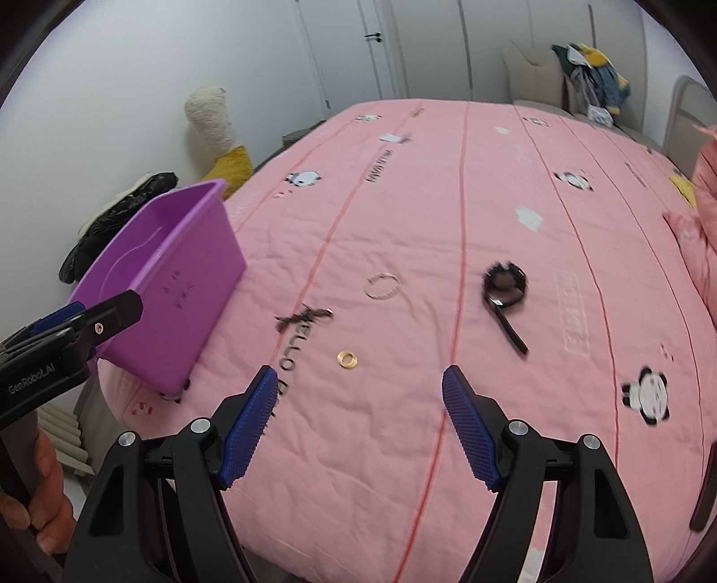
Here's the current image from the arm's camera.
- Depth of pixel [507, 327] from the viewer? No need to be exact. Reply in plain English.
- Pixel [507, 327] appears at a camera distance of 32 cm.
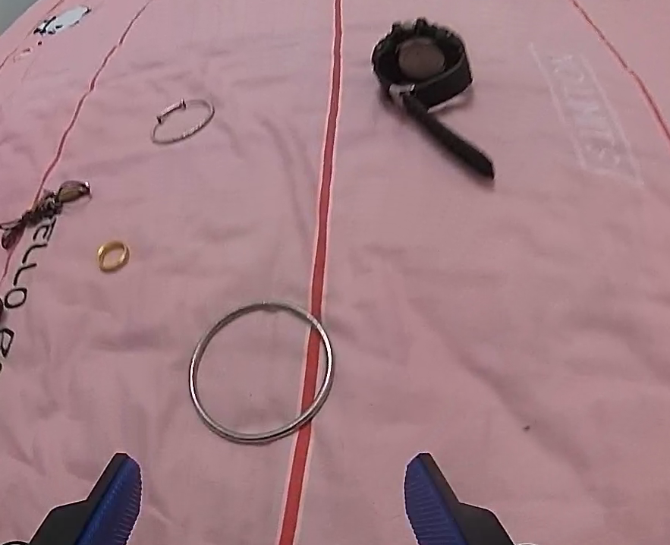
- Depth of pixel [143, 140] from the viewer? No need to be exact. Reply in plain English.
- Pixel [143, 140] appears at a camera distance of 34 cm.
